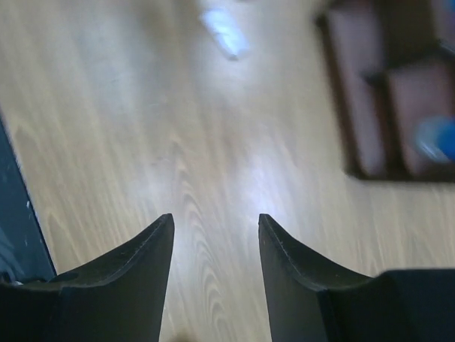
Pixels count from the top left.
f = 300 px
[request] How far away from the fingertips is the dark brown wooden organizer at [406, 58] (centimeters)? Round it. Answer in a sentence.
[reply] The distance separating the dark brown wooden organizer at [406, 58] from the fingertips is 21 centimetres.
